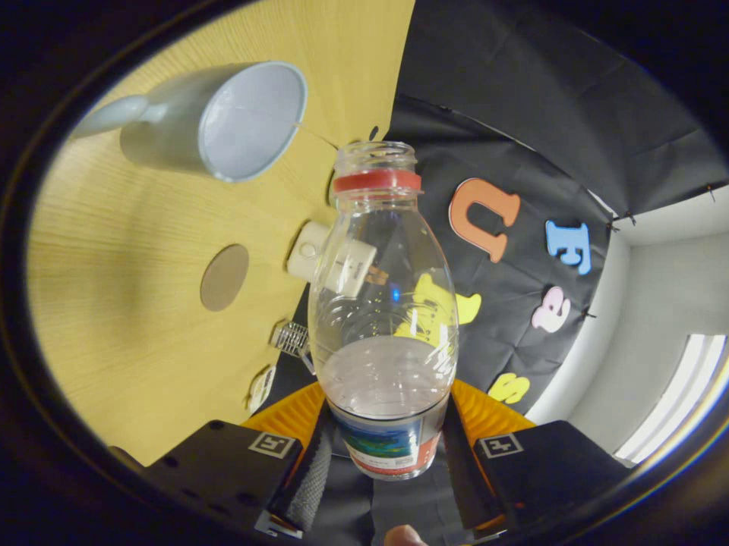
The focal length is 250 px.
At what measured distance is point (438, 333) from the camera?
8.8 cm

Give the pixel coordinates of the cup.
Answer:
[229, 121]

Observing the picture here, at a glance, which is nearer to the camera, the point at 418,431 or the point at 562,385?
the point at 418,431

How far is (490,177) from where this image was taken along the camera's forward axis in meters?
0.862

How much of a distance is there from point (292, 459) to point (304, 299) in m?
0.799

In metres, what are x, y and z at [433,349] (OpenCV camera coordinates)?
(0.025, 0.033, 0.087)

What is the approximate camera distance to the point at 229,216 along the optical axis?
0.291 metres

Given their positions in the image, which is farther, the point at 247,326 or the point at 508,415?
the point at 247,326

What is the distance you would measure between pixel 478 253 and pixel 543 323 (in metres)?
0.562

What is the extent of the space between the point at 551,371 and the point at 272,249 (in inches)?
58.50

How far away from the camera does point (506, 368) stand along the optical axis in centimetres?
95.6

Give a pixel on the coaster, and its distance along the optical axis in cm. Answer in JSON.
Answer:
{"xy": [225, 277], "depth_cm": 34.1}

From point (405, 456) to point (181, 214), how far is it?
0.982 ft

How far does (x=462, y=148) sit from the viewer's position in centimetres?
83.1

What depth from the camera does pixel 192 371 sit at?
30.9cm

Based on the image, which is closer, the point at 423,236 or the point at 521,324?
the point at 423,236

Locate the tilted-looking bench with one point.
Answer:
(123, 303)

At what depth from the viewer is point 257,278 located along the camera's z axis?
45.7 centimetres

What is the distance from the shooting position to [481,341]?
0.923m

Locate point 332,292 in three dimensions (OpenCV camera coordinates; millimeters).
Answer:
(-12, 8, 90)

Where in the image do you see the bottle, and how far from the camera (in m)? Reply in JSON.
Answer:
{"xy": [385, 318], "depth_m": 0.084}
